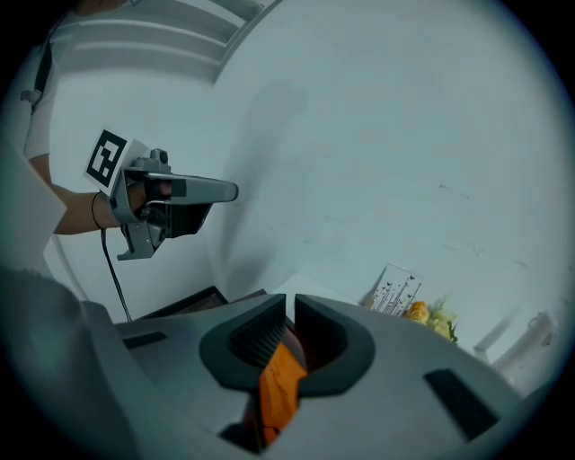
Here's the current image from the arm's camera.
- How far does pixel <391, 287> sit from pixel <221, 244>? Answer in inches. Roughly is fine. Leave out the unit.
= 30
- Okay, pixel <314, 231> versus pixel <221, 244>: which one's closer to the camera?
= pixel <314, 231>
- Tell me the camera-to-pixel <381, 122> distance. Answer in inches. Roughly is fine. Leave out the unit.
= 8
